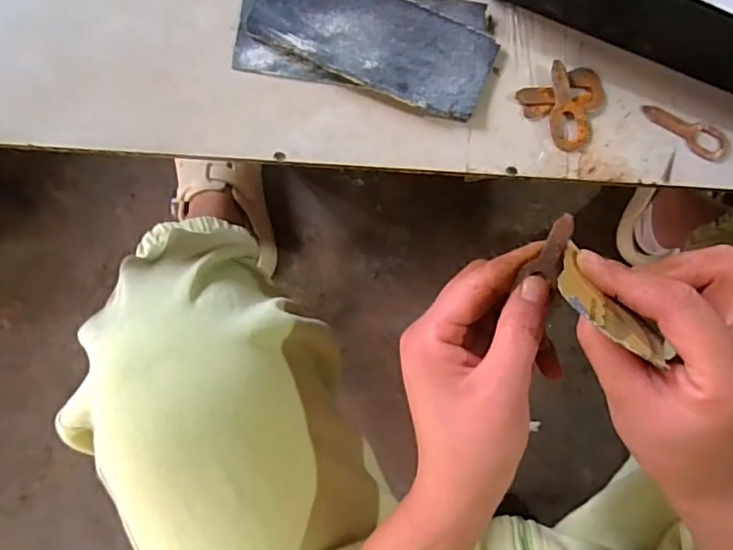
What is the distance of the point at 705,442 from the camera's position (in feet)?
0.74

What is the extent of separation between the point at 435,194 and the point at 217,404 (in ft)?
1.70

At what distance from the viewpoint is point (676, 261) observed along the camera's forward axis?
0.23m

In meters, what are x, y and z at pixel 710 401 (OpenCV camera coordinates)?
(0.141, 0.052, 0.213)

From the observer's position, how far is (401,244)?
0.76m

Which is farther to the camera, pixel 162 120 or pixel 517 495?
pixel 517 495

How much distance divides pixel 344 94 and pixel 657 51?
0.18 meters

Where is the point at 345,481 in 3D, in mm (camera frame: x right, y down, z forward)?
(-10, 125, 349)

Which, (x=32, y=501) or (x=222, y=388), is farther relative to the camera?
(x=32, y=501)

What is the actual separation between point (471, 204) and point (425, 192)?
0.214 ft

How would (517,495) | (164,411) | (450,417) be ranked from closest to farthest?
1. (450,417)
2. (164,411)
3. (517,495)

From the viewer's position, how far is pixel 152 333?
305 mm

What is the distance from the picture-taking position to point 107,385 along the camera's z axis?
30.1 centimetres

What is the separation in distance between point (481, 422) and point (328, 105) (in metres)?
0.19

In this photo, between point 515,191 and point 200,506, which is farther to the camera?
point 515,191

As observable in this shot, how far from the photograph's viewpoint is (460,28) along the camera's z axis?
315 mm

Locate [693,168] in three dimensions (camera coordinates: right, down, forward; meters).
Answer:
(0.197, -0.064, 0.310)

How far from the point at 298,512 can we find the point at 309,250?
0.47 meters

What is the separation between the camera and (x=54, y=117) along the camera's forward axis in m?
0.33

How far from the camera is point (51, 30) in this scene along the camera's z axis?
0.33 meters

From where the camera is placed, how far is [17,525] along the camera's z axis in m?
0.77

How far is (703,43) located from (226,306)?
312mm

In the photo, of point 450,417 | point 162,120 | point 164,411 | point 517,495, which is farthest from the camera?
point 517,495
